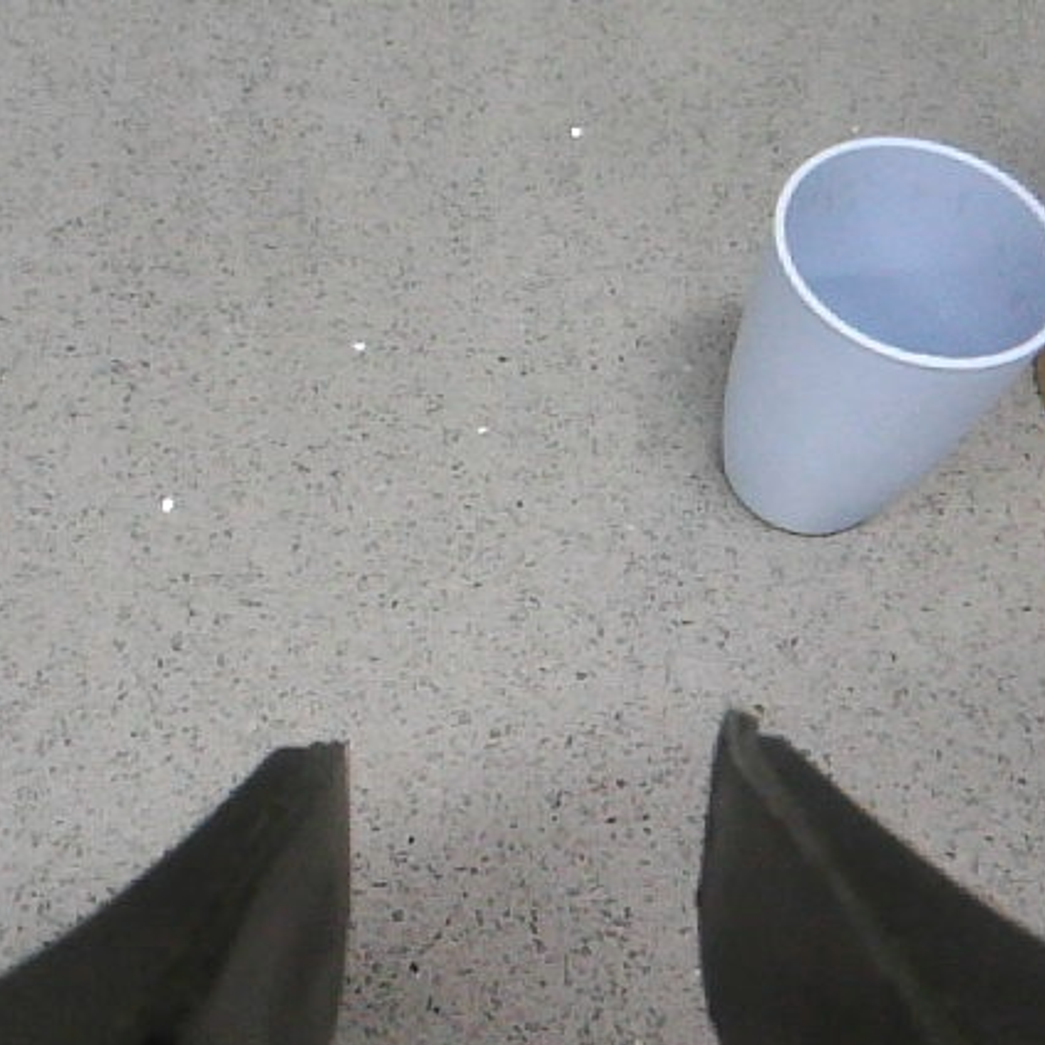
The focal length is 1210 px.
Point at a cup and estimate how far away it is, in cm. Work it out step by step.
Position in the image: (910, 289)
Edge pixels: (726, 465), (1005, 172)
Span in pixels = √((1005 - 726)² + (465 - 172)²) = 405 px
Actual span ≈ 11.3 cm
Depth = focal length · actual span / span in pixels = 1210 · 11.3 / 405 = 33.8 cm
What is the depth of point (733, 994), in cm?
10.7
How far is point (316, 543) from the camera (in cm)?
37.0
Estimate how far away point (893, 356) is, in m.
0.29
